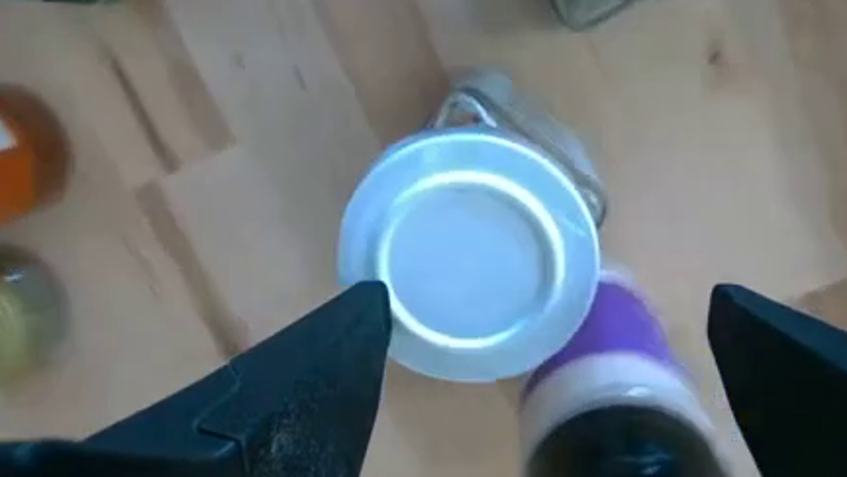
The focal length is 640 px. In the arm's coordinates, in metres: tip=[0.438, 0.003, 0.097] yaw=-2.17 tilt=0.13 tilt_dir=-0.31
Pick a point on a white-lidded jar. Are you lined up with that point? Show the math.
White-lidded jar: at (471, 256)
Where the gripper would land: (552, 307)
Gap right in the image ≈ -0.014 m
Gap up in the image ≈ 0.010 m
Image right, in the arm's axes = (cos(yaw), sin(yaw)) = (cos(-2.17), sin(-2.17)) = (-0.564, -0.826)
Image up, in the arm's axes = (-sin(yaw), cos(yaw)) = (0.826, -0.564)
Move = gap right × image right + gap up × image up = -0.014 × (-0.564, -0.826) + 0.010 × (0.826, -0.564) = (0.016, 0.006) m
New position = tip + move = (0.438, 0.003) + (0.016, 0.006) = (0.454, 0.009) m
Distance to move = √(0.016² + 0.006²) = 0.017 m
Lined up (within 0.02 m)? 0.017 < 0.02, so yes
